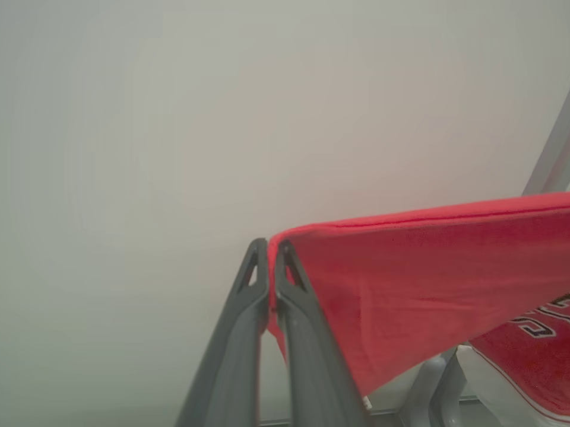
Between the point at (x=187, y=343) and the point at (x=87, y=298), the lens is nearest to the point at (x=87, y=298).
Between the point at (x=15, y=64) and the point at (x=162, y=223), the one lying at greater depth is the point at (x=162, y=223).
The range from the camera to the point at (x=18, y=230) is 27 cm.
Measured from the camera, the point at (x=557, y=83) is 31 cm away.
